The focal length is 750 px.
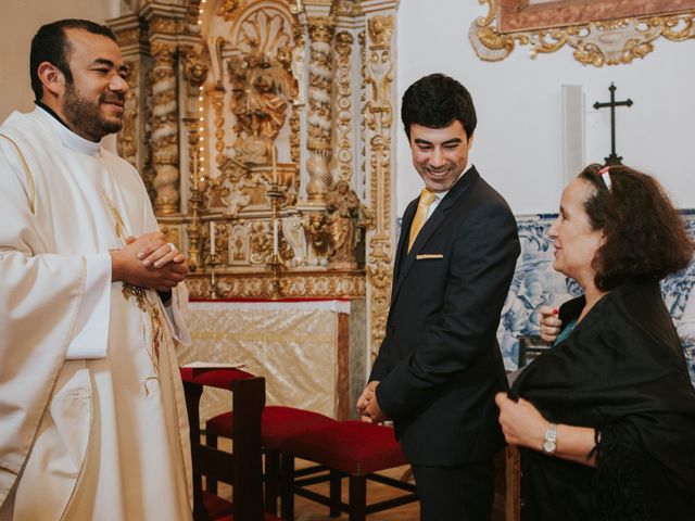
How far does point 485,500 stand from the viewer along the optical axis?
217 centimetres

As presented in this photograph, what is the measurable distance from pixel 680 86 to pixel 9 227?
15.9 ft

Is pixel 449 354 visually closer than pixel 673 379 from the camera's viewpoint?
No

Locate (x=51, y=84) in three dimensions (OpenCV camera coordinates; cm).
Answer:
(-91, -54, 232)

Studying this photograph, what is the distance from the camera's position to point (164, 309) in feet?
8.20

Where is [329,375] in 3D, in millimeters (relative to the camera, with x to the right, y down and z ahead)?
(-143, 912, 5977)

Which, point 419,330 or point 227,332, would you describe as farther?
point 227,332

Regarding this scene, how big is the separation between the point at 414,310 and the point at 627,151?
389 cm

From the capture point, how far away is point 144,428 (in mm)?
2221

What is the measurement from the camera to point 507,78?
5.91m

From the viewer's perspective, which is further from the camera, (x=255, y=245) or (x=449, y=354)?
(x=255, y=245)

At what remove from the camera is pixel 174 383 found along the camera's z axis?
7.99ft

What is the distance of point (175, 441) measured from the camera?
2.38 metres

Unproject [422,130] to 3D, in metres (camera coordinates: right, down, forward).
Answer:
(0.23, -0.39, 2.24)

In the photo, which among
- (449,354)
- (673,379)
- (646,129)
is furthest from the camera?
(646,129)

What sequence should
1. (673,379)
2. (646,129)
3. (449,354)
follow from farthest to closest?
(646,129), (449,354), (673,379)

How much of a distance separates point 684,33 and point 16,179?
192 inches

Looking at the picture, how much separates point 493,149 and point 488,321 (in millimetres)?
4023

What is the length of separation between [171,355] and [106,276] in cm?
41

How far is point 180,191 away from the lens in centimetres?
750

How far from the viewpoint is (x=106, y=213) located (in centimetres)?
234

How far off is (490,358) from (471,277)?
0.29 metres

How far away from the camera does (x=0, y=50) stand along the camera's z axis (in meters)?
6.29
